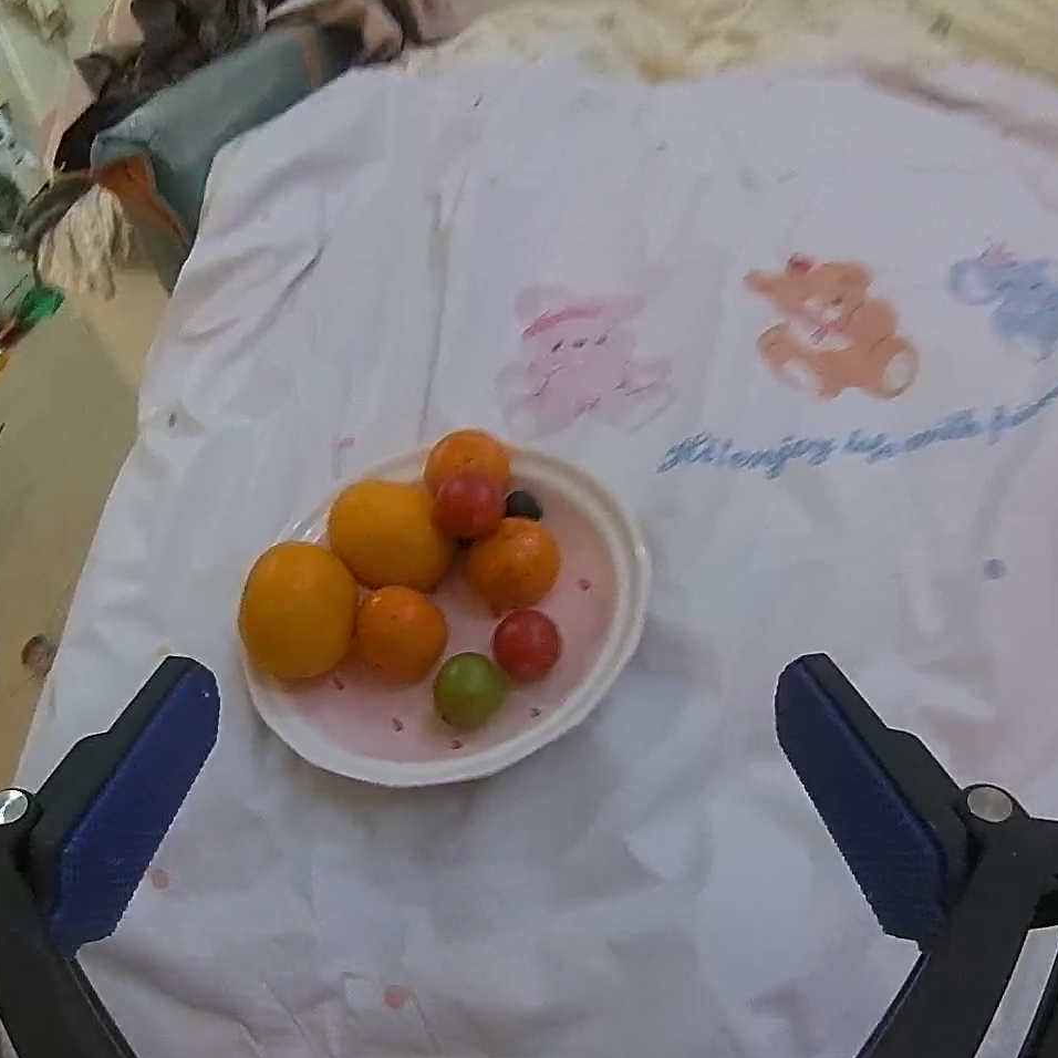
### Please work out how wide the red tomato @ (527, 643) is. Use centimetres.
3.2 centimetres

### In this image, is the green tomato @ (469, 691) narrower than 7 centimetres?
yes

